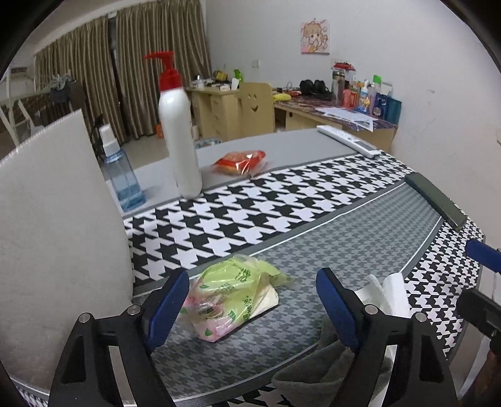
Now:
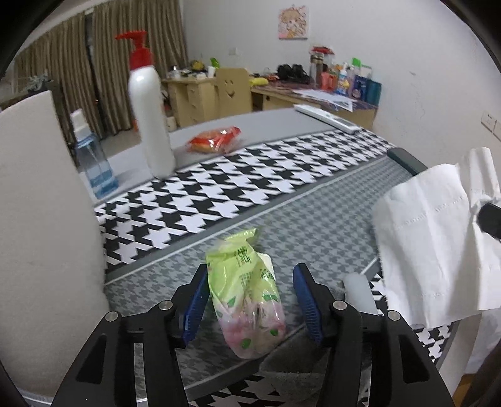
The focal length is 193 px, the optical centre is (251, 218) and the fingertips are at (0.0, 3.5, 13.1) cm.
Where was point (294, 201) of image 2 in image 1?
[314, 230]
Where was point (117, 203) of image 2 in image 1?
[144, 219]
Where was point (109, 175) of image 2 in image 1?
[136, 190]
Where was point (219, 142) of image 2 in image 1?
[245, 166]
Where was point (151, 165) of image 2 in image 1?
[179, 185]
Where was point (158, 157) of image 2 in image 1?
[187, 178]
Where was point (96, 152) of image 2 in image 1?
[122, 163]
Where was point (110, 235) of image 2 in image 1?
[138, 250]
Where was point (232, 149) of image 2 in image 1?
[257, 173]
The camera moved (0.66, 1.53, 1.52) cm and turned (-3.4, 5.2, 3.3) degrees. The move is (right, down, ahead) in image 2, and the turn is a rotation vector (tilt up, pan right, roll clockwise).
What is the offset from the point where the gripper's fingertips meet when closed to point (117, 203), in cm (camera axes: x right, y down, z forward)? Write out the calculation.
Match in image 1: (144, 219)
Lens distortion: too large to triangulate
Depth by eye ≈ 20.0 cm
Right of the camera ≈ -16.9 cm
Down from the camera ≈ -1.8 cm
From the fingertips = (right, down, depth) − fingertips = (-16.9, -1.8, 20.0) − (0.0, 3.5, 13.1) = (-16.9, -5.3, 6.9) cm
Is that point where the fingertips would close? no
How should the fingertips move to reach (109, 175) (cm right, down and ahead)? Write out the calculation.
Match in image 1: (136, 190)
Lens distortion: too large to triangulate
Depth by eye ≈ 21.0 cm
Right of the camera ≈ -19.8 cm
Down from the camera ≈ -5.9 cm
From the fingertips = (right, down, depth) − fingertips = (-19.8, -5.9, 21.0) − (0.0, 3.5, 13.1) = (-19.8, -9.4, 7.9) cm
Is that point where the fingertips would close? no
